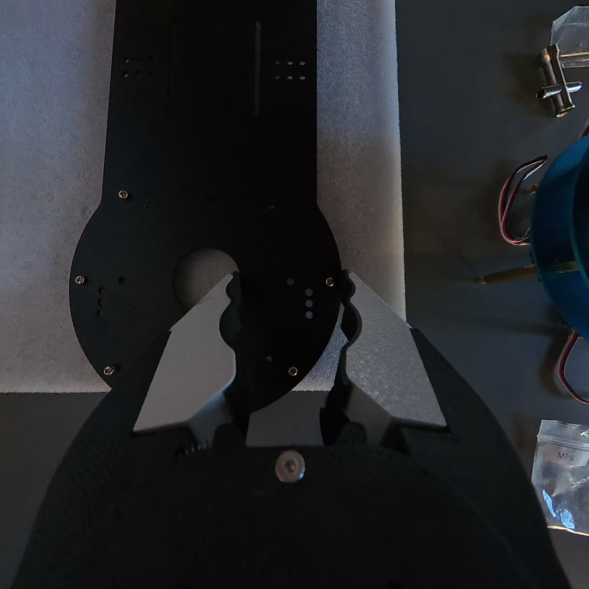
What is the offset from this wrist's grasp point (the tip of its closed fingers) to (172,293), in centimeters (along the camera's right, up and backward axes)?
(-7.0, -1.3, 0.8)

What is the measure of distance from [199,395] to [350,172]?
0.159 meters

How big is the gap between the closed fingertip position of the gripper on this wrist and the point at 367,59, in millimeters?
161

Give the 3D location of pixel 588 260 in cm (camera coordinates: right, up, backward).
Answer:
(11.7, 1.3, -9.8)

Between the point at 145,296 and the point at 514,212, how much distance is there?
0.244 meters

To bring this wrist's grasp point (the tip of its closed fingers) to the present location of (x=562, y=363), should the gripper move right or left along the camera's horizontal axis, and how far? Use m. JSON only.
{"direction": "right", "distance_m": 0.171}

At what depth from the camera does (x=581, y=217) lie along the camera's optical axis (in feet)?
0.328

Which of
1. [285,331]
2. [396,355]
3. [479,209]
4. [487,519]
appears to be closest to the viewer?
[487,519]

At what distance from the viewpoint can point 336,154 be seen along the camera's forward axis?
16.6 cm

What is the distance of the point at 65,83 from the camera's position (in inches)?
6.46

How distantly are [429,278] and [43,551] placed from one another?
18.8 centimetres

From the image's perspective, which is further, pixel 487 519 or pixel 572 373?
pixel 572 373

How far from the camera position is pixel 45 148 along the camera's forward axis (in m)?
0.160

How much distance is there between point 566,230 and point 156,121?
22.2cm

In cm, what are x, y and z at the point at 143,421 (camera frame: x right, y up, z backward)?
(-3.8, -3.2, -6.2)

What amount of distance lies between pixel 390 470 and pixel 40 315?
0.204m

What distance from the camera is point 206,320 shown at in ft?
0.315

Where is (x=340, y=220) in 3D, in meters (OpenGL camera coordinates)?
(0.030, 0.048, -0.162)

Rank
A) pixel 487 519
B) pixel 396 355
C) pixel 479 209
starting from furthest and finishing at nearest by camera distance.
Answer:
pixel 479 209
pixel 396 355
pixel 487 519

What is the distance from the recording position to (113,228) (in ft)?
0.485

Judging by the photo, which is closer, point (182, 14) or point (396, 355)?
point (396, 355)

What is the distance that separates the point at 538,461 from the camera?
15.3 cm

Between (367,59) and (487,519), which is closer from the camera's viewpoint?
(487,519)

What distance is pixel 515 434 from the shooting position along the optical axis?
0.509 ft

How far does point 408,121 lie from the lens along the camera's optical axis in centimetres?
17.1

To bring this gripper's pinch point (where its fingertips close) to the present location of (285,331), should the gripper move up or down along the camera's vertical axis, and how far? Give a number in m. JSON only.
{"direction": "down", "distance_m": 0.035}

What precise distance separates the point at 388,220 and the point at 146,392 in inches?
6.27
